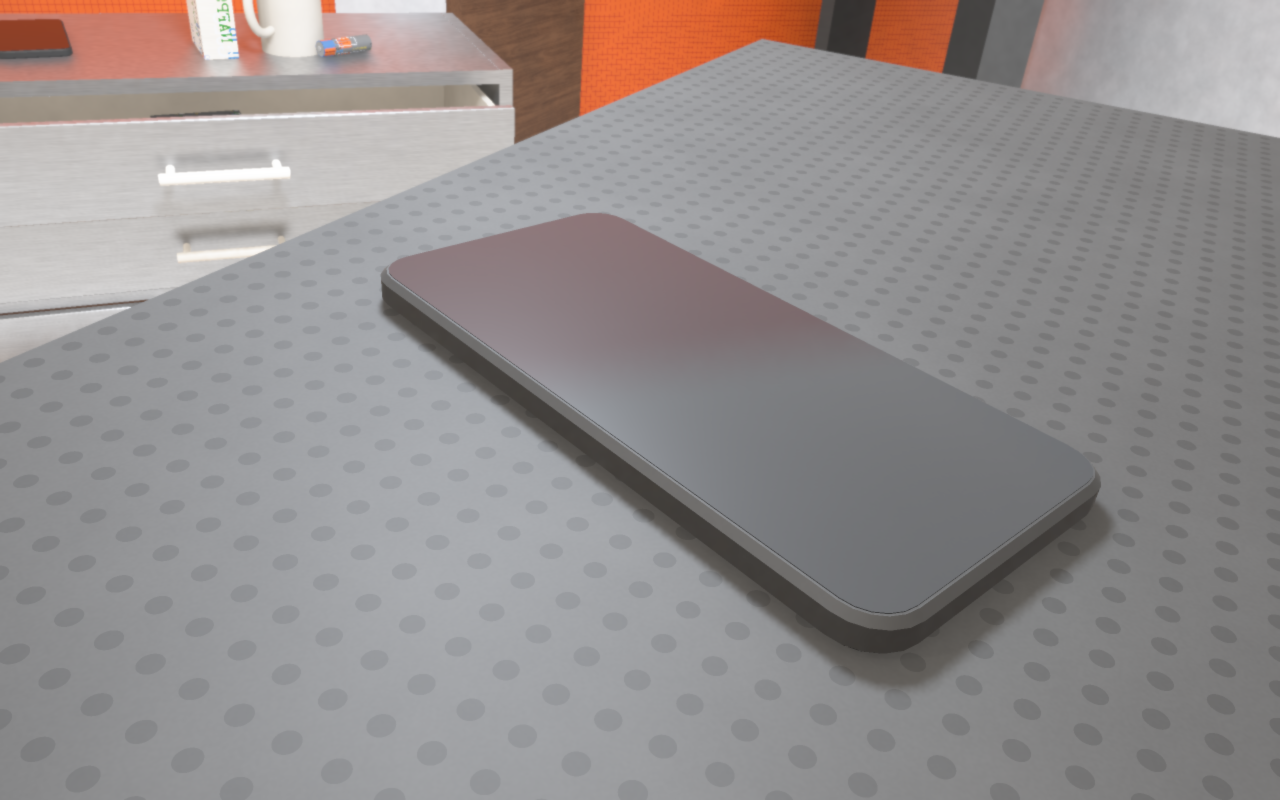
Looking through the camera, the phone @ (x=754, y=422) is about 0.198 m away.
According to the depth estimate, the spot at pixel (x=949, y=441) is 0.198 m from the camera.
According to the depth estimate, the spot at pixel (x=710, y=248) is 0.291 m from the camera.
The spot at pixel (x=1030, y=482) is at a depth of 0.188 m.
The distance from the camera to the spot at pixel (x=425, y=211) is 0.298 m.
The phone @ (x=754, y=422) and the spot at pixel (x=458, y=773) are 0.092 m apart.
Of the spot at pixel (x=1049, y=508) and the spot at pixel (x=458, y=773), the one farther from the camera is the spot at pixel (x=1049, y=508).
